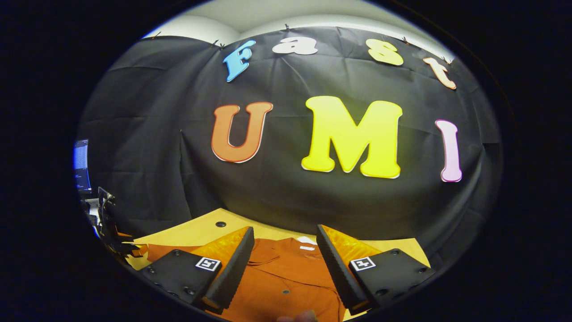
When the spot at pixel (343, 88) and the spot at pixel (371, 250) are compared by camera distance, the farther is the spot at pixel (343, 88).
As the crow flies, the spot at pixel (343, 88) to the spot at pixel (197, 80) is 77.0 cm.
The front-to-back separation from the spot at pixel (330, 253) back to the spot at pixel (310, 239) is 45.2 cm.
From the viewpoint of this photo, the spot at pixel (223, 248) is 8.9 cm away.
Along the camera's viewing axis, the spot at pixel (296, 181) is 50.9 cm out.
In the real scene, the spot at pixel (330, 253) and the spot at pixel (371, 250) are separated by 3.3 cm, point to point.
